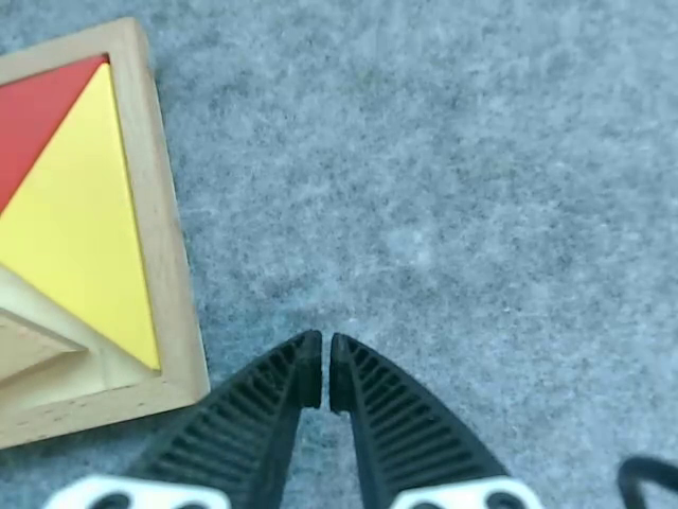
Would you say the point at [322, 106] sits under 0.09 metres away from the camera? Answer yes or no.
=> No.
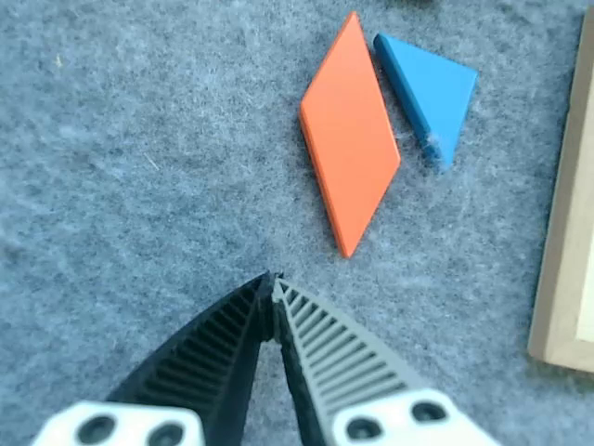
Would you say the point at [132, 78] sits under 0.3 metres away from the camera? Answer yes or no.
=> Yes.
